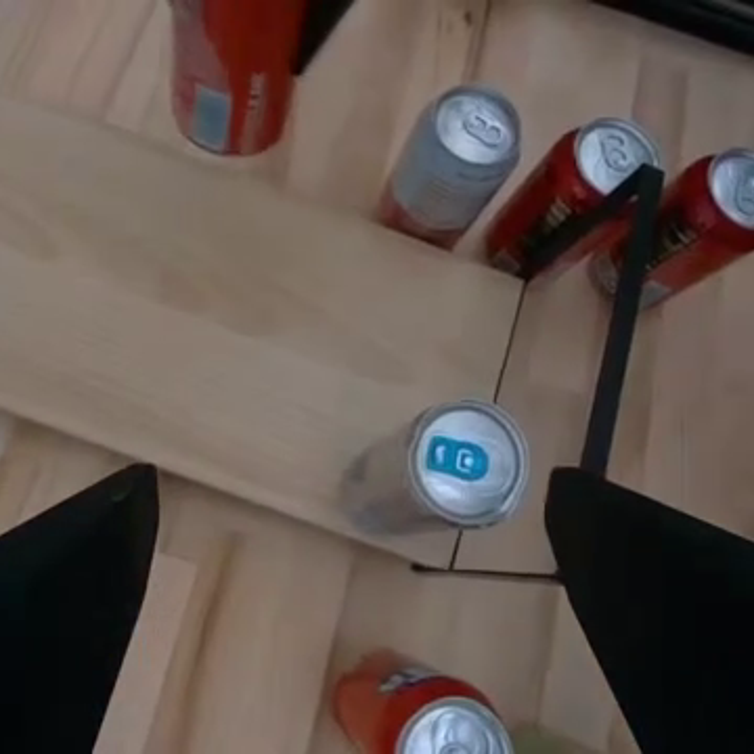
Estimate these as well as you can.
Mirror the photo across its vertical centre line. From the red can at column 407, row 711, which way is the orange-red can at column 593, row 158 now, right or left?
left
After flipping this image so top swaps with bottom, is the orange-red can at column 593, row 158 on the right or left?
right
